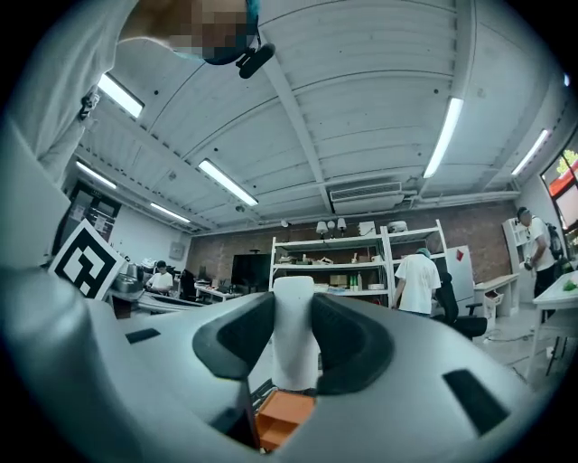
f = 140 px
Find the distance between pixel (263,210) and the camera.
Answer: About 365.2 centimetres.
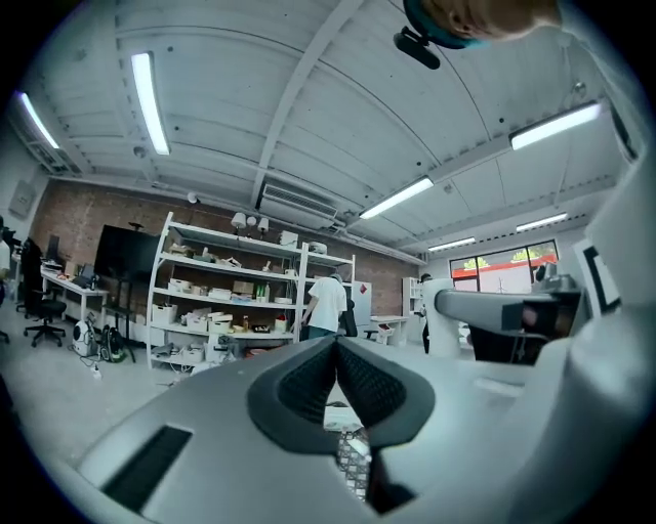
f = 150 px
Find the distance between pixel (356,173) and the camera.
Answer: About 211.6 centimetres.
